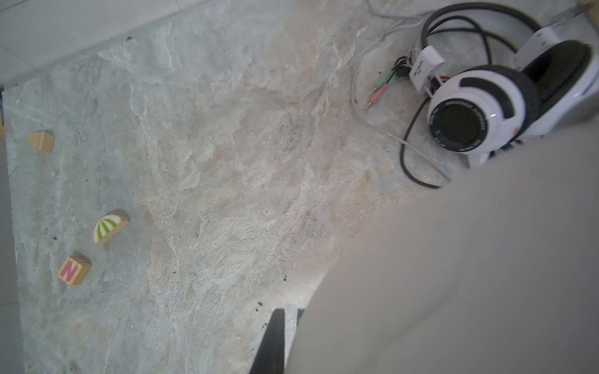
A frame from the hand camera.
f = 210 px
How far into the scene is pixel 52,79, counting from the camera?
0.388 m
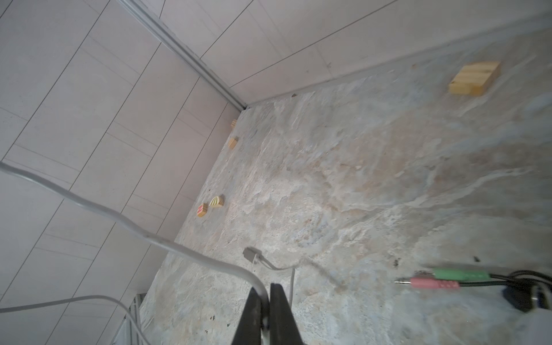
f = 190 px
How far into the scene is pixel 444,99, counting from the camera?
0.241 m
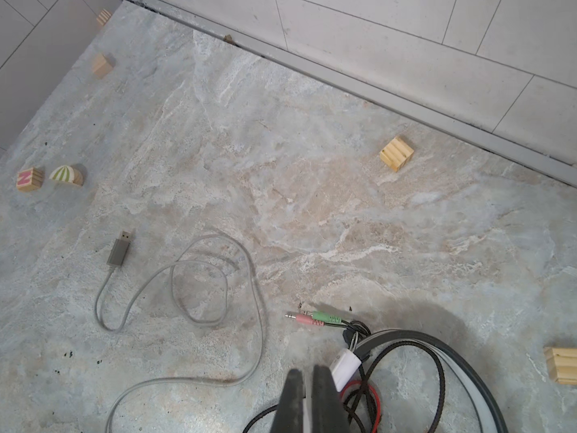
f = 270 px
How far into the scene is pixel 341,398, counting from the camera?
0.285 m
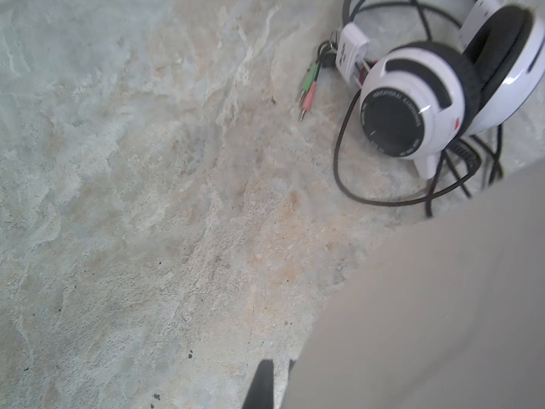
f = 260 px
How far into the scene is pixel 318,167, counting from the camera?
0.295 m
